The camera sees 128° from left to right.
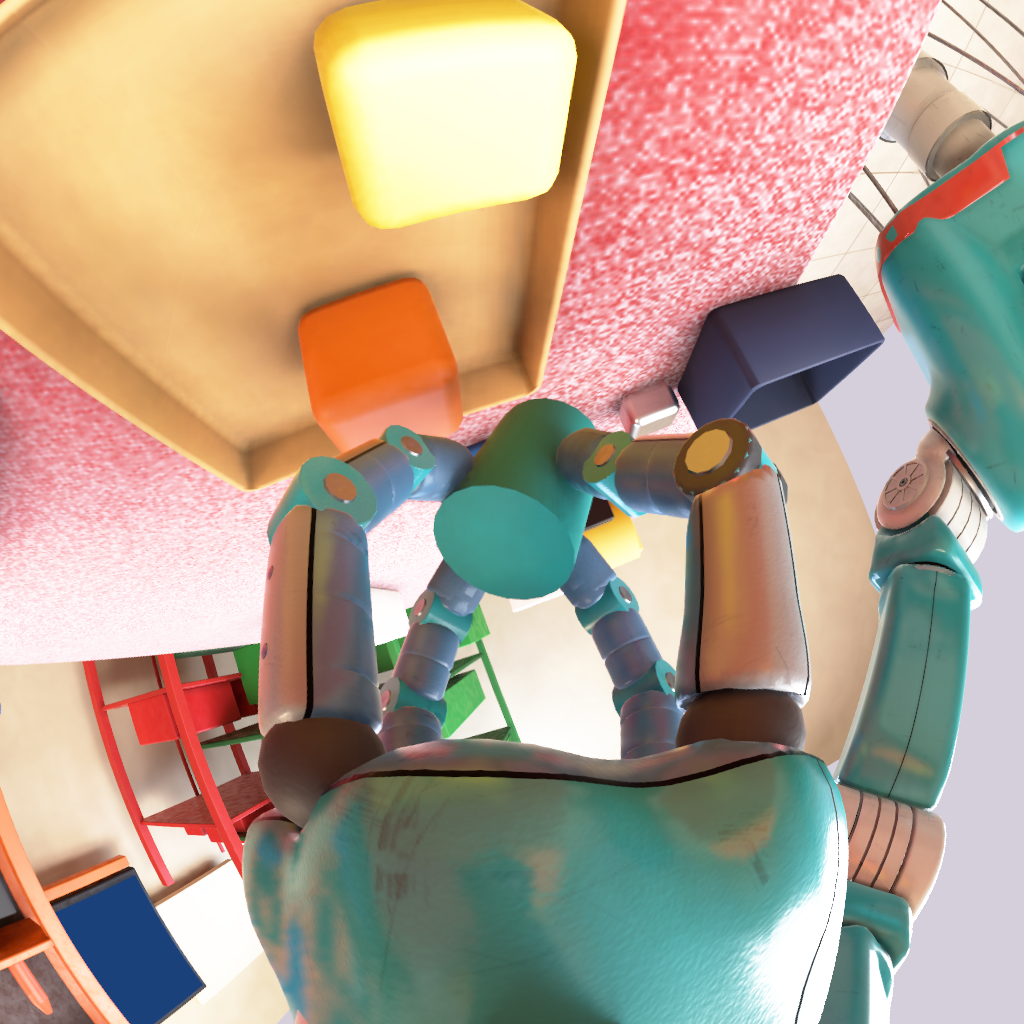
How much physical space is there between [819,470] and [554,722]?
2918 mm

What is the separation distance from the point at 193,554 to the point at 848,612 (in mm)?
4035

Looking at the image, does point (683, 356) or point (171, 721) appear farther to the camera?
point (171, 721)

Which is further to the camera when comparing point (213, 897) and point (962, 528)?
point (213, 897)

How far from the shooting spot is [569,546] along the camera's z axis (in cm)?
10.4

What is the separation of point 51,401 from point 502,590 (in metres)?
0.19

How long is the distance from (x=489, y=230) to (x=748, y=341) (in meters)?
0.19

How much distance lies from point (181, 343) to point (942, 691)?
0.42 metres

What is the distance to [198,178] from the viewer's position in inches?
2.95

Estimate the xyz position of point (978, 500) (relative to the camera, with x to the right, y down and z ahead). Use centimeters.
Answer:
(43.9, -1.1, 27.0)

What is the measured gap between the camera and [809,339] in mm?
236

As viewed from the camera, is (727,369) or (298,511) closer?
(298,511)

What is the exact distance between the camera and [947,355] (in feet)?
0.75

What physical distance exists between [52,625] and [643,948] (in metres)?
0.61

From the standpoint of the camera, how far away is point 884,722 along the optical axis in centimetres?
18.8

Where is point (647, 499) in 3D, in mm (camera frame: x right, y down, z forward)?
(25, -2, 81)

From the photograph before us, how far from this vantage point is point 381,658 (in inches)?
74.57

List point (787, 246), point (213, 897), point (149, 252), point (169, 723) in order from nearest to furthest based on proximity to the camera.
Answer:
point (149, 252)
point (787, 246)
point (169, 723)
point (213, 897)

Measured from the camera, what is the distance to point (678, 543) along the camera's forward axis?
325.8 cm

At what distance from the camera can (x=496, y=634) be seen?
336.5cm

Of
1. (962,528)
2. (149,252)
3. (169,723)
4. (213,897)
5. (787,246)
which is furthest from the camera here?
(213,897)

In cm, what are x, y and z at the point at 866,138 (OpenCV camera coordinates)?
(16.6, -17.5, 11.5)

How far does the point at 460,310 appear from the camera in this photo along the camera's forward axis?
0.18 metres
